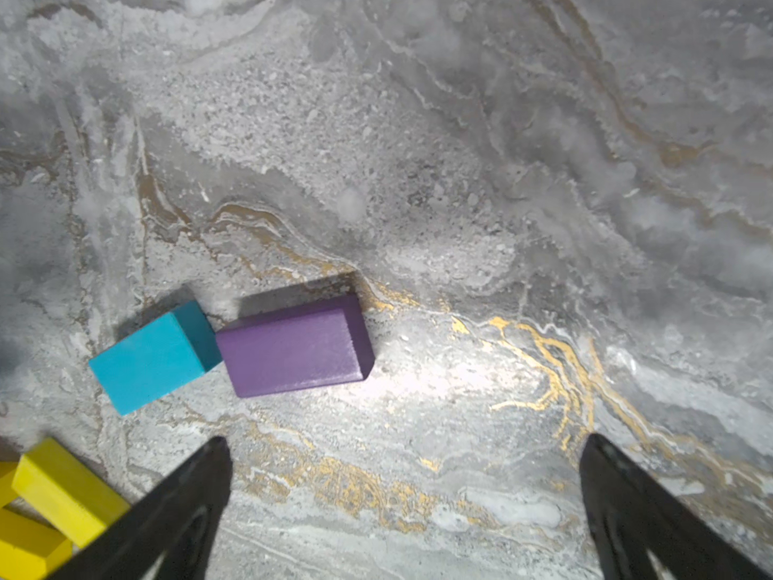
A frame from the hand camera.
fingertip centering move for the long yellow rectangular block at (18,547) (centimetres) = 23.8 to the left / 15.8 down
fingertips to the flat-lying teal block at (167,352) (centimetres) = 12.6
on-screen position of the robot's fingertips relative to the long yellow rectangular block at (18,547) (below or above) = above
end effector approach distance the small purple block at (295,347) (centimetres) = 5.0
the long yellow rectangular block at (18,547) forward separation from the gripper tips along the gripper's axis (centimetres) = 5.5
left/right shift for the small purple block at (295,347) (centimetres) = 4.7 to the left
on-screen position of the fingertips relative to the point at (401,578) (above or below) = above
